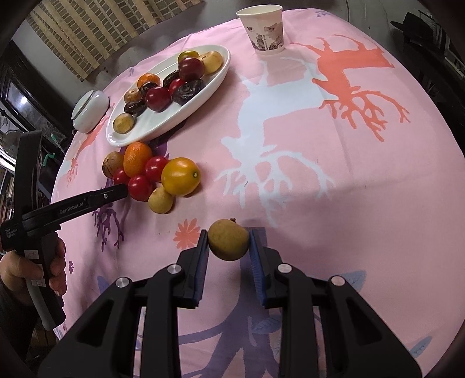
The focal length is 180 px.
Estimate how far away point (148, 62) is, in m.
0.41
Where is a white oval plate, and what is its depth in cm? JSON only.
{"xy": [203, 90], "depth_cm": 18.4}
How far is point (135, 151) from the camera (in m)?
0.19
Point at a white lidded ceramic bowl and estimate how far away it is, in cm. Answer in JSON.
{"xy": [89, 112], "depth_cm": 34.3}
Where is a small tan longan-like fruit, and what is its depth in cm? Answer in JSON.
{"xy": [229, 240], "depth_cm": 10.6}
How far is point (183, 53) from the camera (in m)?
0.26
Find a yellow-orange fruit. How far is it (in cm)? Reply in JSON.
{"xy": [181, 176], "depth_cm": 15.5}
